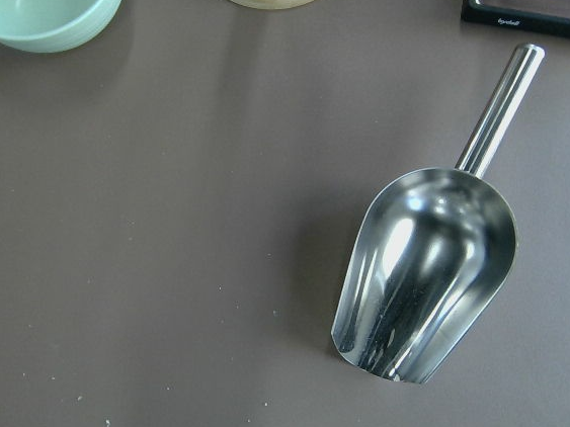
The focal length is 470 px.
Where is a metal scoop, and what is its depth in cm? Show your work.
Position in the image: (433, 253)
Edge pixels: (405, 175), (514, 258)
Apparent span = √((514 - 405)² + (258 - 175)²) = 137 px
Physical span ≈ 8.6 cm
Distance from the camera = focal length · physical span / apparent span = 470 · 8.6 / 137 = 29.5 cm
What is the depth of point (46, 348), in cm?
34.3
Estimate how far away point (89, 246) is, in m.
0.353
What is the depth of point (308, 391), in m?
0.329
